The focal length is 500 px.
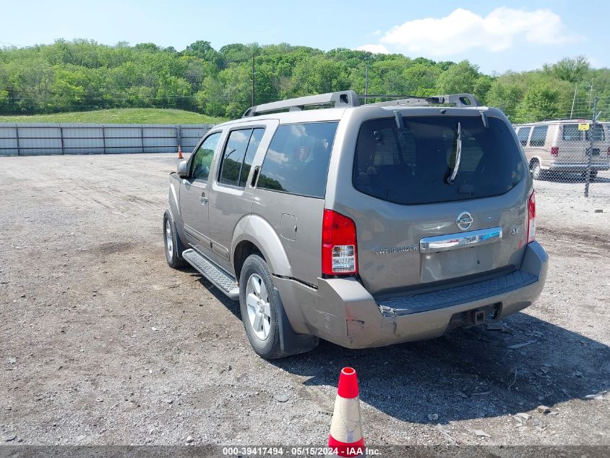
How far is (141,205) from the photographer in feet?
42.7

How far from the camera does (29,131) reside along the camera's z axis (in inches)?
1558

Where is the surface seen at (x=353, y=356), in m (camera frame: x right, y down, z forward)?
(0.40, 1.06, 4.19)

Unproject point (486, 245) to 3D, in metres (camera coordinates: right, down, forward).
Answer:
(1.32, 0.12, 3.66)

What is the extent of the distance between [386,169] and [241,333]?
7.40ft

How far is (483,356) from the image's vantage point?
414 cm

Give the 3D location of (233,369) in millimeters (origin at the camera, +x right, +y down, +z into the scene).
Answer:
(-575, 1121, 4012)

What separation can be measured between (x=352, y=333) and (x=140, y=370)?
1870 millimetres

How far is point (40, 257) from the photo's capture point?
768cm

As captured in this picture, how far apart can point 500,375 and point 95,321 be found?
12.6ft

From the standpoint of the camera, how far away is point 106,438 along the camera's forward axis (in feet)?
10.2

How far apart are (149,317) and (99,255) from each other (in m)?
3.12

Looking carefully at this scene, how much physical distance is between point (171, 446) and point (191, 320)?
2.16 m

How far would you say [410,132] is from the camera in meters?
3.50

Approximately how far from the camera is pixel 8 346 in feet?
14.7

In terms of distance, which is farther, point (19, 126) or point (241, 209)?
point (19, 126)

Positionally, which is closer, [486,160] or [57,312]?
[486,160]

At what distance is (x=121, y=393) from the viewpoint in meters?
3.66

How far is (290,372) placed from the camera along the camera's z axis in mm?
3928

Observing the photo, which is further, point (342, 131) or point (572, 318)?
point (572, 318)

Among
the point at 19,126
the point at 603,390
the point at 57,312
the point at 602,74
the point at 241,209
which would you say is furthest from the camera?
the point at 602,74

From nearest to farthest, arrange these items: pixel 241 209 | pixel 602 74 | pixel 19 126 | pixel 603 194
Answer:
1. pixel 241 209
2. pixel 603 194
3. pixel 19 126
4. pixel 602 74

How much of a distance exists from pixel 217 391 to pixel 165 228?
3.97 meters
